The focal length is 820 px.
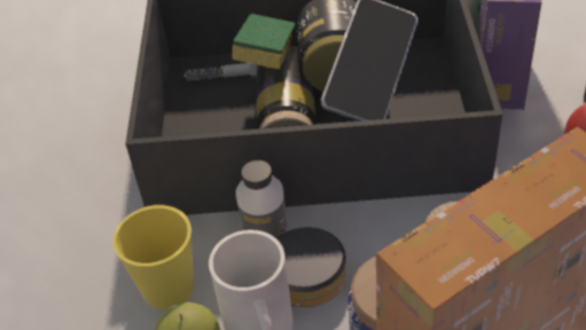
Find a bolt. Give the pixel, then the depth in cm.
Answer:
[221, 71], 110.9 cm

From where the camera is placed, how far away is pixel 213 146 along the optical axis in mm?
881

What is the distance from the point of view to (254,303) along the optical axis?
0.755m

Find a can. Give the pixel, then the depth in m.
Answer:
[313, 265], 0.850 m

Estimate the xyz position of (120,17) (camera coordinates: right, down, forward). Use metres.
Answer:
(-0.257, -0.221, 1.244)

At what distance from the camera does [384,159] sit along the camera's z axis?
0.905m

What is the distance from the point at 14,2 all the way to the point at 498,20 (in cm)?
75.7

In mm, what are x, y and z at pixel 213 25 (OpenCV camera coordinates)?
(-108, -190, 1125)

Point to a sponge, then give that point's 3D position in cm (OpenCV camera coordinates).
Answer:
(263, 41), at (-3.6, -14.7, 98.5)

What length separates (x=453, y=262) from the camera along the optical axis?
1.711 ft

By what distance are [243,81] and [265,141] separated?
0.833 ft

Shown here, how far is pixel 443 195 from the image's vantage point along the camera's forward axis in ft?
3.115

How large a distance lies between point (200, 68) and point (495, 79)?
403mm

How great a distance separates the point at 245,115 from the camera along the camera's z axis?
1067mm

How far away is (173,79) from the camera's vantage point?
3.700 ft

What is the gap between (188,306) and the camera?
800mm
